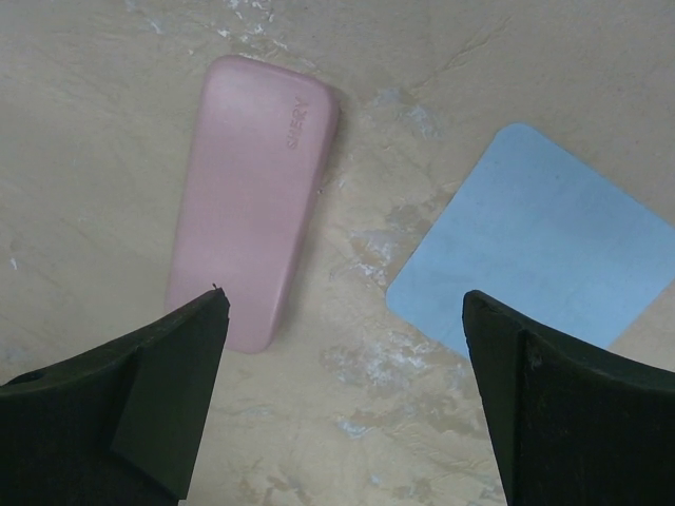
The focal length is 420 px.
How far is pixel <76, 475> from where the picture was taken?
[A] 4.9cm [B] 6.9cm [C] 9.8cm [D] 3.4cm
B

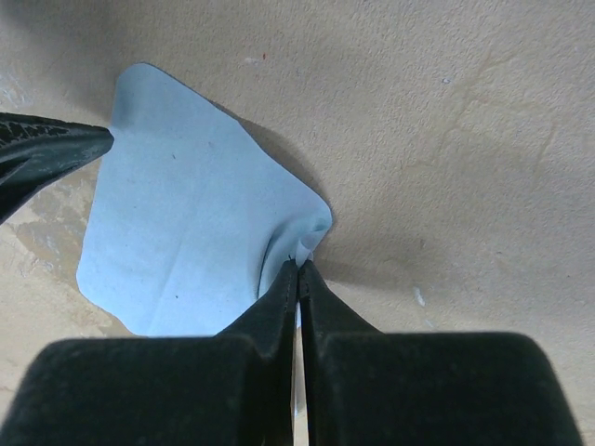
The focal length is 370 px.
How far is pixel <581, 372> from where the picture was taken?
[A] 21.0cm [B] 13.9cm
B

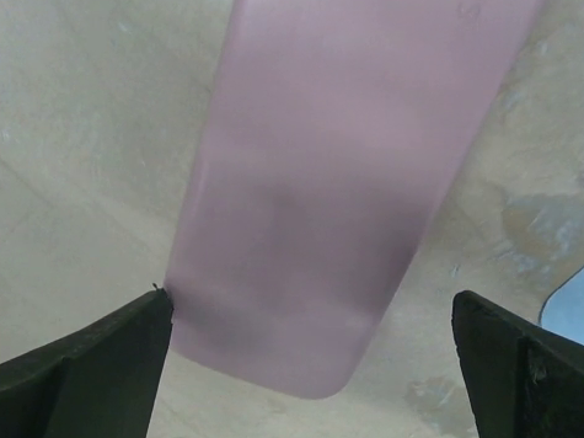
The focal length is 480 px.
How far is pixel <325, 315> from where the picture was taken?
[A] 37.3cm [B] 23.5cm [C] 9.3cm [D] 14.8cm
D

